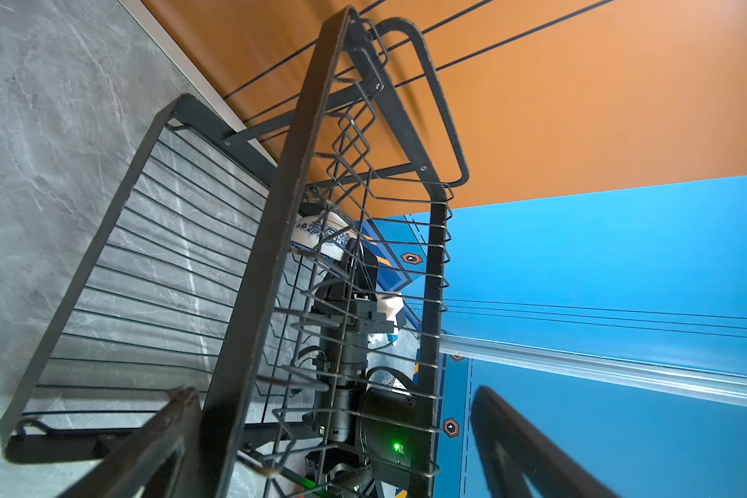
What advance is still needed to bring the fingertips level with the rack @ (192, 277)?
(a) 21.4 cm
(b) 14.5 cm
(a) 21.4 cm

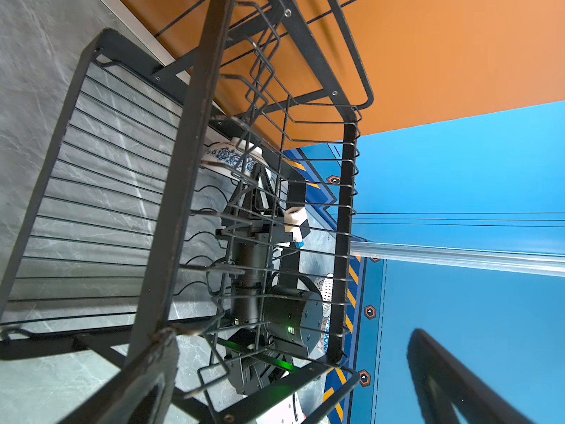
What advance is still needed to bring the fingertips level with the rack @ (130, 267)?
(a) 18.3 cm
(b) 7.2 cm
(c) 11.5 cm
(a) 18.3 cm

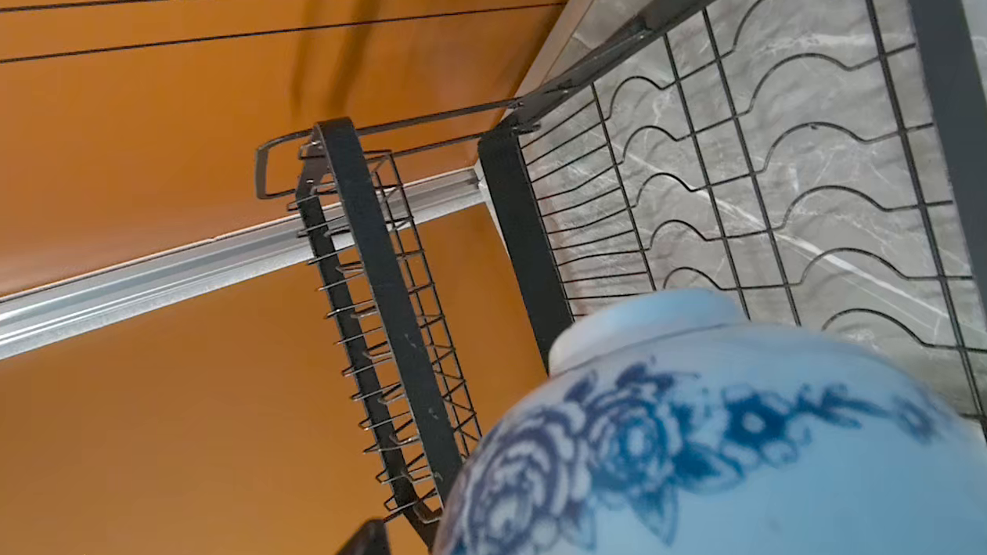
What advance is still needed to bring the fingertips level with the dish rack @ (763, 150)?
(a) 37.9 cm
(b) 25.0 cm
(b) 25.0 cm

